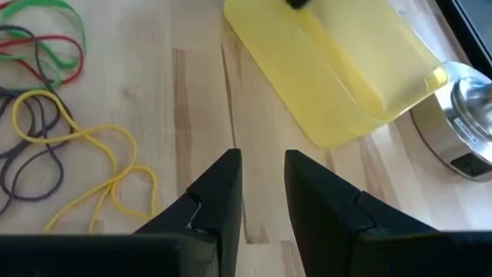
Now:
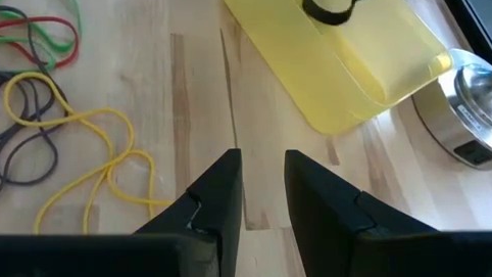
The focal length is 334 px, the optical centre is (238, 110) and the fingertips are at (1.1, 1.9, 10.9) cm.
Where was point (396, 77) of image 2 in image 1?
[394, 91]
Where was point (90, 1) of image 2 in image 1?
[94, 18]
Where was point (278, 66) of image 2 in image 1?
[277, 82]
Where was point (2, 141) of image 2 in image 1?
[10, 158]
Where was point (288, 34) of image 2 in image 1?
[286, 50]
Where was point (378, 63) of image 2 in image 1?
[376, 78]
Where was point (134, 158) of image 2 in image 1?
[137, 174]
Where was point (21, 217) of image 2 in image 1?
[28, 231]
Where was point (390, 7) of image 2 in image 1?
[387, 23]
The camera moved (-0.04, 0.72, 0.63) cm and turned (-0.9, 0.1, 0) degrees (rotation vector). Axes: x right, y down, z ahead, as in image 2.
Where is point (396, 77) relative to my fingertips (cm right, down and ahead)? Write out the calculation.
Match in image 1: (394, 91)
Lens distortion: small
Corrected for the turn = (394, 91) rotated by (0.9, -0.1, 0) degrees = (393, 86)
Disparity in y = 86 − 77 = 9 px, too small to triangulate
Depth by eye ≈ 31.4 cm
Right of the camera ≈ 15.0 cm
Down from the camera ≈ -3.2 cm
From the fingertips = (right, down, depth) − fingertips = (15.0, -3.2, 31.4) − (1.1, 1.9, 10.9) = (13.9, -5.1, 20.5) cm
Between the fingers? no
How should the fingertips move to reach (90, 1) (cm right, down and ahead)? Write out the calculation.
Match in image 1: (94, 18)
Lens distortion: small, but the shift is too small to rely on once the turn is undone
Depth by eye ≈ 25.3 cm
Right of the camera = (x − centre x) × depth ÷ focal length = (90 − 238) × 25.3 ÷ 334 = -11.2 cm
Down from the camera = (y − centre y) × depth ÷ focal length = (1 − 110) × 25.3 ÷ 334 = -8.3 cm
From the fingertips = (right, down, depth) − fingertips = (-11.2, -8.3, 25.3) − (1.1, 1.9, 10.9) = (-12.3, -10.2, 14.4) cm
Between the fingers? no
